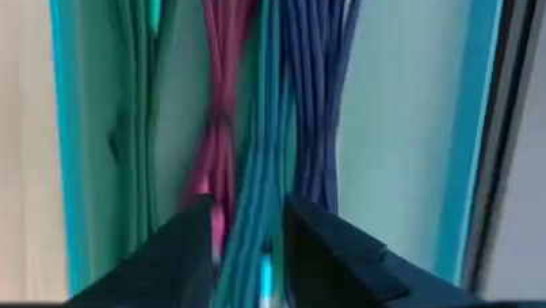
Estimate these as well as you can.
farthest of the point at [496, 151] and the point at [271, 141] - the point at [496, 151]
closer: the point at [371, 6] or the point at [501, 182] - the point at [371, 6]
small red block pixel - not visible
